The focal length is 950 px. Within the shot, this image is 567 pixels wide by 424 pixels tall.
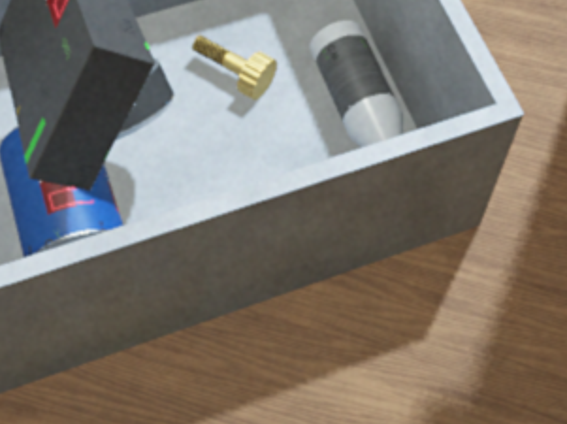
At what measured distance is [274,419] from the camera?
2.261 feet

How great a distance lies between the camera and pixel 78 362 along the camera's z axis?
0.702 meters

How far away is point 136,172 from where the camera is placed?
77.3 cm

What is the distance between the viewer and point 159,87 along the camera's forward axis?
2.197 ft

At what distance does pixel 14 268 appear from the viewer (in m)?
0.558

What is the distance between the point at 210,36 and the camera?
2.720 feet

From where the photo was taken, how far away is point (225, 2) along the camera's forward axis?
84.5cm

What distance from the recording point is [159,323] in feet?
2.265
